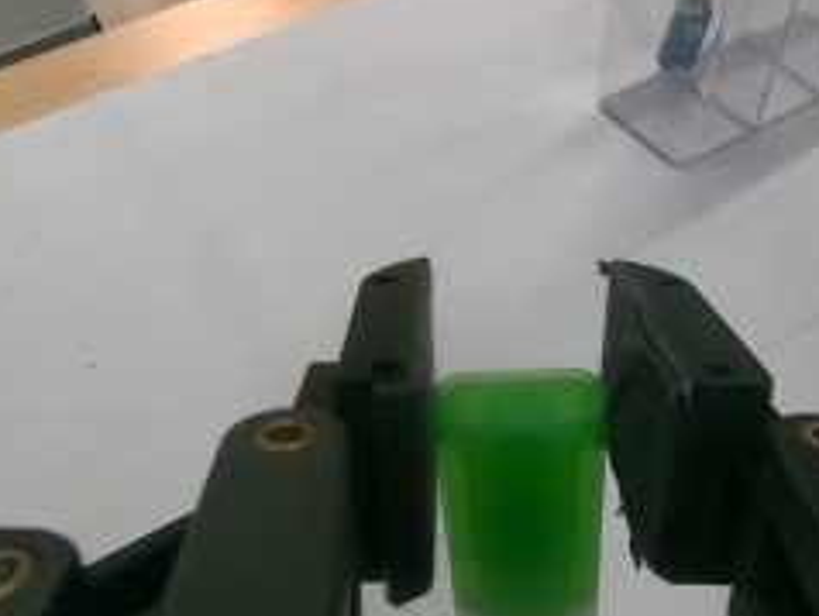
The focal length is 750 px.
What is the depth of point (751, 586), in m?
0.083
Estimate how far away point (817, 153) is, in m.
0.316
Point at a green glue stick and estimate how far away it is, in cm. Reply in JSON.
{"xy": [521, 421], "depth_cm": 9.9}
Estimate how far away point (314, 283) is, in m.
0.294
